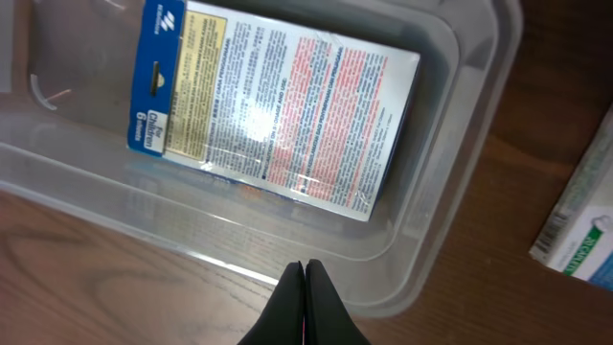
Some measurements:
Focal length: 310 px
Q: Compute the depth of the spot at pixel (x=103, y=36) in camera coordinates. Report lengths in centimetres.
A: 22.4 cm
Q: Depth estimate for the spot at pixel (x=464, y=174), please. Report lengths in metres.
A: 0.197 m
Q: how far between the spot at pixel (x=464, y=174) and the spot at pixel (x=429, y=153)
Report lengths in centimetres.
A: 2.6 cm
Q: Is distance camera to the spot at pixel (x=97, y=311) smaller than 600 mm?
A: yep
